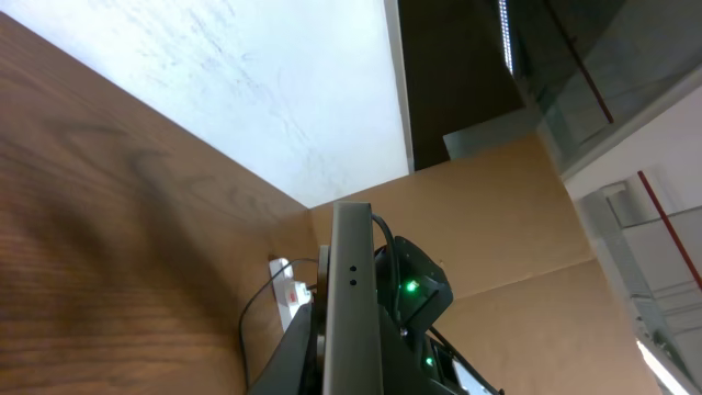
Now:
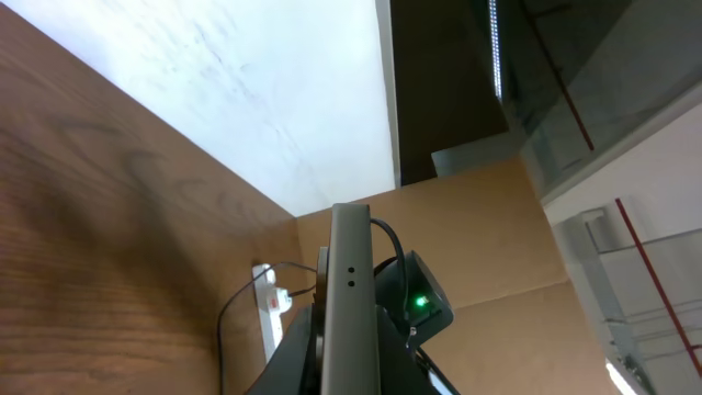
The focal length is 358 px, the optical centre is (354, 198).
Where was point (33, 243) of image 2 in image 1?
[40, 252]
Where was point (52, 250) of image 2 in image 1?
[60, 258]
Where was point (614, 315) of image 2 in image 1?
[640, 290]
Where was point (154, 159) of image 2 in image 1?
[160, 158]
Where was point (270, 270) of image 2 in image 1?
[288, 266]
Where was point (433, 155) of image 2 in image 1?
[445, 137]
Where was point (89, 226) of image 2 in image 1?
[97, 231]
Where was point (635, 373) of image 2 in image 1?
[664, 349]
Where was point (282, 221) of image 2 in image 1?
[296, 213]
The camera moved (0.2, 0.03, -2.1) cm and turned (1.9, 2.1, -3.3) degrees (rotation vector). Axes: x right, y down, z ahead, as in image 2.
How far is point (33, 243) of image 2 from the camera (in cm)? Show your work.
Same point in image 1: (40, 252)
Lens distortion: small
Corrected for the turn = (40, 252) rotated by (-1.9, -2.1, 3.3) degrees = (11, 247)
Parallax in x = 11 − 33 = -22 px
Pixels from centre = 11 − 354 = -343 px
Depth = (focal length × move right − pixels from centre × move ahead) / parallax = (358 × 0.2 − (-343) × (-2.1)) / (-22) = (71.6 − 720.3) / (-22) = -648.7 / (-22) = 29.5 cm
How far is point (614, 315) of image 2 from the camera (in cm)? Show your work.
Same point in image 1: (640, 290)
Lens distortion: small
Corrected for the turn = (640, 290) rotated by (-1.9, -2.1, 3.3) degrees = (616, 316)
Parallax in x = 616 − 614 = 2 px, too small to triangulate
Estimated depth ≈ 292.8 cm
